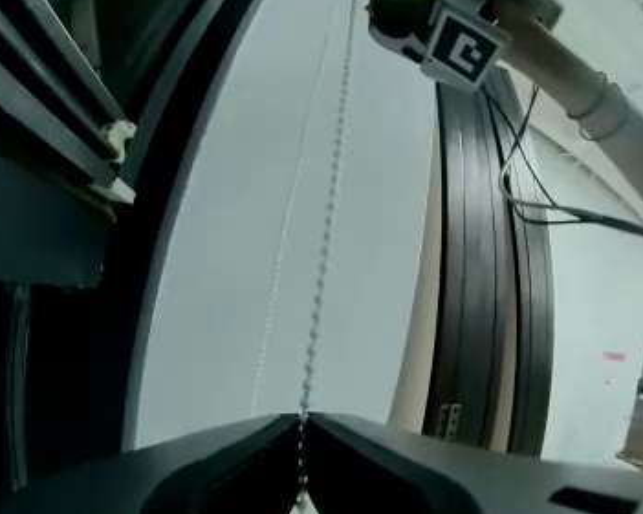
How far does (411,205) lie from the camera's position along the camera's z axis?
29.4cm

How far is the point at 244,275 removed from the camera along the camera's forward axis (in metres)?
0.241

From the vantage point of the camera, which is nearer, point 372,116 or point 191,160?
point 191,160

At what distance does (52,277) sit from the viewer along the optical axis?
0.133 metres

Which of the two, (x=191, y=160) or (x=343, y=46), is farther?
(x=343, y=46)

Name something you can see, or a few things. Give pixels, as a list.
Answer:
- bead chain (326,227)

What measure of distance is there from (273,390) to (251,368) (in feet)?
0.096

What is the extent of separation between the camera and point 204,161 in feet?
0.805

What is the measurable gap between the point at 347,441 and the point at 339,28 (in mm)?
430

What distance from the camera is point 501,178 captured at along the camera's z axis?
566 mm

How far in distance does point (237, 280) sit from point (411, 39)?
276 millimetres

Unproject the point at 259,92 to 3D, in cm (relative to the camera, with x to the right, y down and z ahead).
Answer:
(-6.4, -17.8, 27.0)

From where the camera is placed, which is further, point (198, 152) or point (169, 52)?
point (198, 152)

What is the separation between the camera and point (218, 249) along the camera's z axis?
0.238 metres

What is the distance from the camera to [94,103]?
0.129 meters

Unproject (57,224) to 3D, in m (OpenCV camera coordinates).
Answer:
(-0.169, -0.025, 0.134)

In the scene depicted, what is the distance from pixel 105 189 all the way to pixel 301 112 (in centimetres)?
20.5

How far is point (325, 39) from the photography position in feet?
0.990
